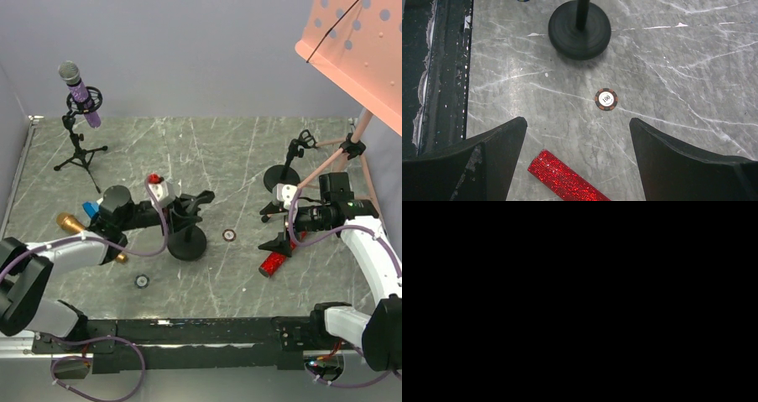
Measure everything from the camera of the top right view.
Which of the red mic located at (563, 180) and the poker chip located at (606, 99) has the smaller distance to the fingertips?
=> The red mic
